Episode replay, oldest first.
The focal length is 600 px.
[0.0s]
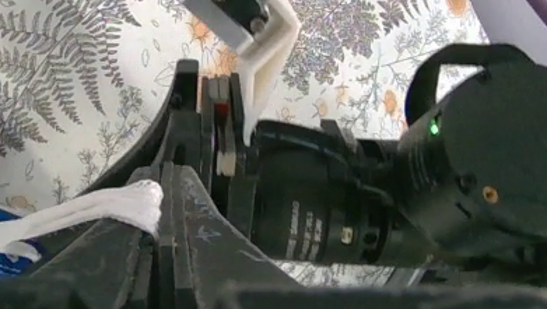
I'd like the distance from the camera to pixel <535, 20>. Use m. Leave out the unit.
0.701
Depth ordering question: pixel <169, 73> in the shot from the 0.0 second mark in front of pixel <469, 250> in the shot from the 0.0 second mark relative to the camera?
no
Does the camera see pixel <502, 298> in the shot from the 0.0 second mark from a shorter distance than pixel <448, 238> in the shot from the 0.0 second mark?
yes
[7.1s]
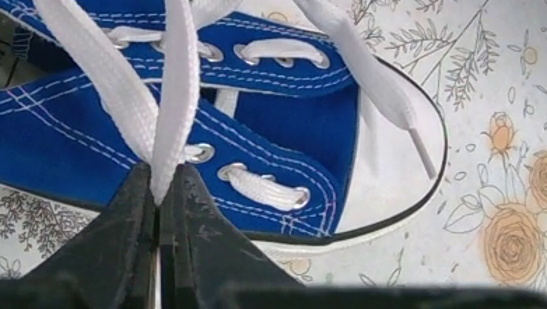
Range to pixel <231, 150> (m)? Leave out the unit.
0.190
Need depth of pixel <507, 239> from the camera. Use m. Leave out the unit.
0.320
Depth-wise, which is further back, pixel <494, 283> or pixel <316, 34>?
pixel <494, 283>
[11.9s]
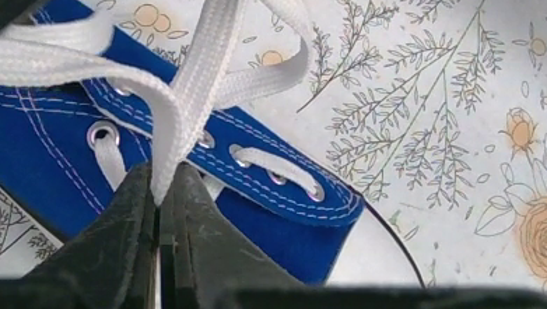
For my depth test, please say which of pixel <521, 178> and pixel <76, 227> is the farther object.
pixel <521, 178>
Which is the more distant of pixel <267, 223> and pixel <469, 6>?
pixel <469, 6>
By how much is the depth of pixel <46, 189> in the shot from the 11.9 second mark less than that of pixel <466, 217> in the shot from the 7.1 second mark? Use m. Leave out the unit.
0.126
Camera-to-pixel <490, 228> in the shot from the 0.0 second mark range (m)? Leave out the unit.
0.198
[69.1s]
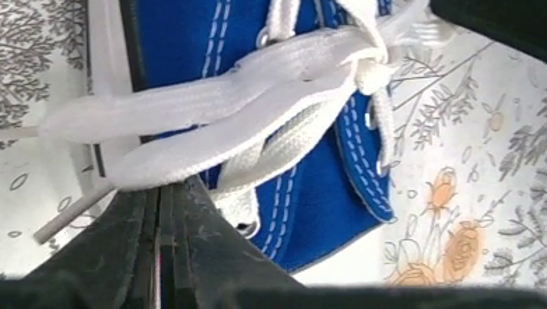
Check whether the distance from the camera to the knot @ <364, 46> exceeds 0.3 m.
no
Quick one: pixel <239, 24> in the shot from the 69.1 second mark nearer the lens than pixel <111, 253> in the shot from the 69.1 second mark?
no
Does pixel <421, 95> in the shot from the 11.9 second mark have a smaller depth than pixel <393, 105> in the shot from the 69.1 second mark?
no
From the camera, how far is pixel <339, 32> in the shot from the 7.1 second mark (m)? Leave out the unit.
0.212
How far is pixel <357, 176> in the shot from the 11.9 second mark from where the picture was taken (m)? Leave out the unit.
0.282
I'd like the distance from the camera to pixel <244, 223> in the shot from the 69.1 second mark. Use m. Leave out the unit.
0.158
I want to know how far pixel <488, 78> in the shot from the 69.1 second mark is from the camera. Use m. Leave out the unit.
0.296
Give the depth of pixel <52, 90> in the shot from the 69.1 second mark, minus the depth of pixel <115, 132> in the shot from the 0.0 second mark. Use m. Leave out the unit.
-0.218
